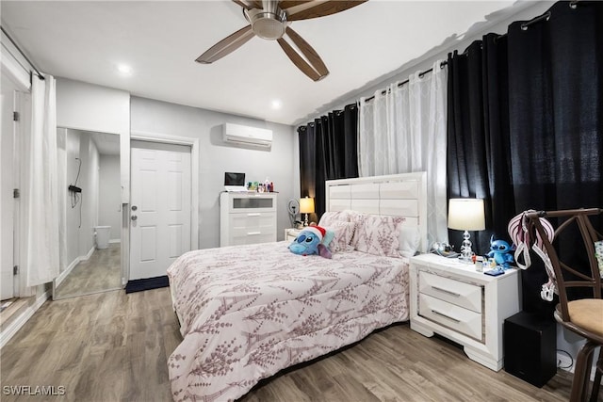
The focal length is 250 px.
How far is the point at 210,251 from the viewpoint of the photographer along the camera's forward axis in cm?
254

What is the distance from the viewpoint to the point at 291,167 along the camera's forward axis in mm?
4969

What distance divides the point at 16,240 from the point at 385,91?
14.1 ft

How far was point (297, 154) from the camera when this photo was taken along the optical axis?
487cm

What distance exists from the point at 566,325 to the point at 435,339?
110 cm

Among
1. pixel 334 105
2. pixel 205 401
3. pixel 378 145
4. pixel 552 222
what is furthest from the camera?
pixel 334 105

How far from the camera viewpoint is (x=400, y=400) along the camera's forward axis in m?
1.45

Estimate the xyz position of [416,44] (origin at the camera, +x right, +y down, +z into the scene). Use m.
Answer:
(1.10, -1.49, 2.42)

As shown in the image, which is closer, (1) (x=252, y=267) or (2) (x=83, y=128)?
(1) (x=252, y=267)

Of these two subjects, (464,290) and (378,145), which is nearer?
(464,290)

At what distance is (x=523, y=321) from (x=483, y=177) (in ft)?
3.57

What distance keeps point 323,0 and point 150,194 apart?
11.4ft

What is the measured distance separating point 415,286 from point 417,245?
445mm

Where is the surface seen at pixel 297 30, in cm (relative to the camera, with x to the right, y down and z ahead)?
(-4, -147, 219)

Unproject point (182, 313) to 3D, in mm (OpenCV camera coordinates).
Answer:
(-850, 800, 1812)

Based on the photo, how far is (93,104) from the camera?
321 centimetres

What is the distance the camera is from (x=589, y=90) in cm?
159

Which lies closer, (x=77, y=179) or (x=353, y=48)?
(x=353, y=48)

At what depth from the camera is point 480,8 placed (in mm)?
1962

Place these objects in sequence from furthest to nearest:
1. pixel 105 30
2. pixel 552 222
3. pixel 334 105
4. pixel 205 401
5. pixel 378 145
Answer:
1. pixel 334 105
2. pixel 378 145
3. pixel 105 30
4. pixel 552 222
5. pixel 205 401

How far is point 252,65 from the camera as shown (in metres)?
2.75

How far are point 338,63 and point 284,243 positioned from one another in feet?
7.00

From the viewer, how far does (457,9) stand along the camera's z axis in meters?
1.98
